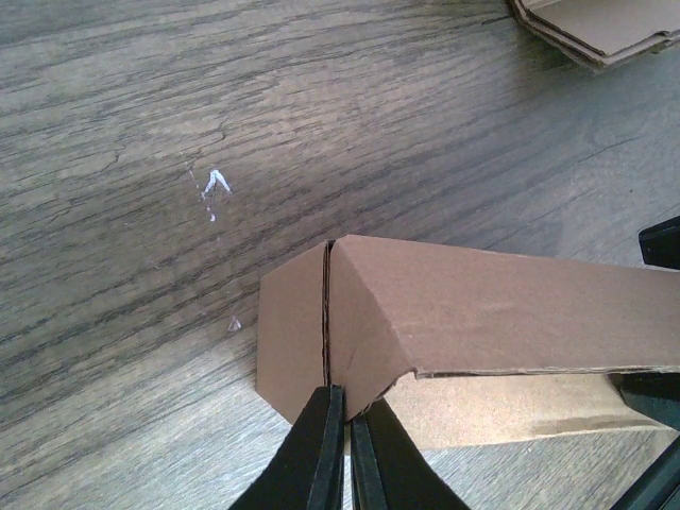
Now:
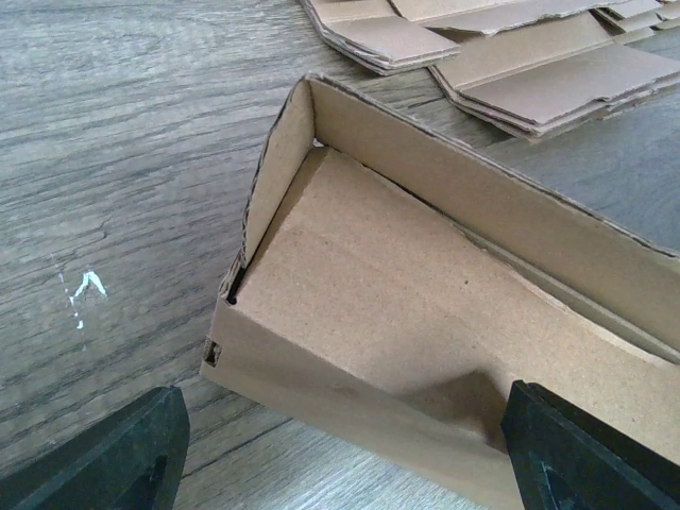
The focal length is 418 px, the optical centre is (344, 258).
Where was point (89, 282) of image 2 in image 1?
[216, 179]
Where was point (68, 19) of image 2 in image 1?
out of view
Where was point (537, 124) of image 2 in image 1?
[604, 55]
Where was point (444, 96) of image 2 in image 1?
[513, 14]
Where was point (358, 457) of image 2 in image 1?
hidden
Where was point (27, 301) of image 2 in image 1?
[166, 194]
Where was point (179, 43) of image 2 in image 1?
out of view
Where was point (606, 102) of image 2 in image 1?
[666, 36]
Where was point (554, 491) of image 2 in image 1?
on the gripper
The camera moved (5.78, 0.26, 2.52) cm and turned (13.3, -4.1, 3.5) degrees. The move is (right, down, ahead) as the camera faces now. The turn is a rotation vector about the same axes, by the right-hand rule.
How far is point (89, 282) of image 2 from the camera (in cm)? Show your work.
Match in image 1: (216, 179)
Lens distortion: small
Corrected for the turn = (216, 179) rotated by (-13.3, 4.1, -3.5) degrees = (248, 284)
Disparity in x = 248 − 89 = 159 px
Pixels from centre = 248 − 344 = -96 px
Depth = (focal length × move right − pixels from centre × move ahead) / disparity = (418 × 5.78 − (-96) × 2.52) / 159 = (2416.04 − (-241.92)) / 159 = 2657.96 / 159 = 16.7 cm
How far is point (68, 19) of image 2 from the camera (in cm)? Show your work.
Match in image 1: out of view, so can't triangulate
Estimated depth ≈ 20.3 cm
